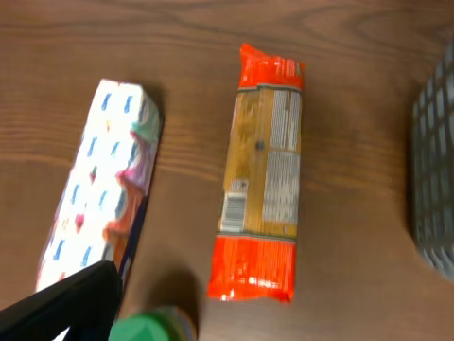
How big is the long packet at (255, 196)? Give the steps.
True size ≈ 29.6 cm
Endpoints: (250, 298), (264, 53)
Size in the image = √((264 − 250)² + (298 − 53)²) = 245 px
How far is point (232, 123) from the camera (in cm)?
41.0
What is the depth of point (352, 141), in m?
0.396
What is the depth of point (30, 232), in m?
0.371
